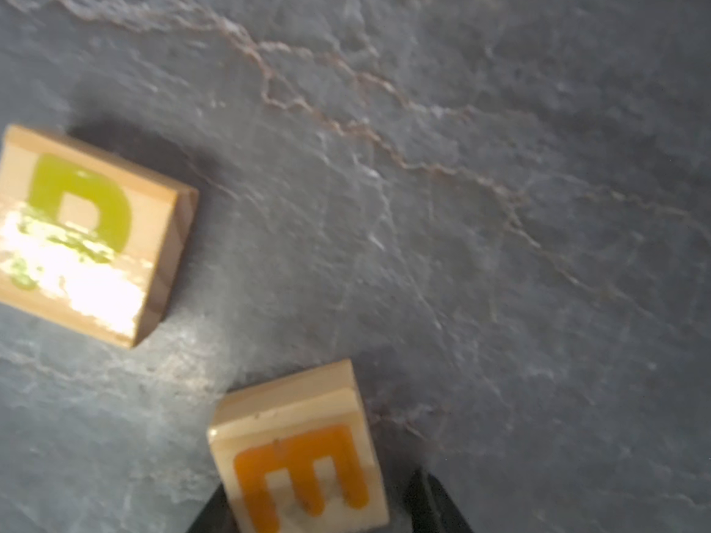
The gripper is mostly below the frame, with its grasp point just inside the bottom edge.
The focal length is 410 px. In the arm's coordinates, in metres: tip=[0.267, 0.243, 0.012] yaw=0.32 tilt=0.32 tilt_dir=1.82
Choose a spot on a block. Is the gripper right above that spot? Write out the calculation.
Block: pixel (292, 448)
Where the gripper would land: (326, 505)
Offset right in the image: about -0.007 m
Offset up in the image: about 0.020 m
Image right, in the arm's axes = (cos(yaw), sin(yaw)) = (cos(0.32), sin(0.32)) = (0.949, 0.315)
Image up, in the arm's axes = (-sin(yaw), cos(yaw)) = (-0.315, 0.949)
Move = offset right * image right + offset up * image up = -0.007 * (0.949, 0.315) + 0.020 * (-0.315, 0.949) = (-0.013, 0.017) m
New position = tip + move = (0.267, 0.243) + (-0.013, 0.017) = (0.254, 0.260) m
Length of the move = sqrt((-0.013)^2 + 0.017^2) = 0.021 m
Lined up (within 0.02 m)? 0.021 >= 0.02, so no
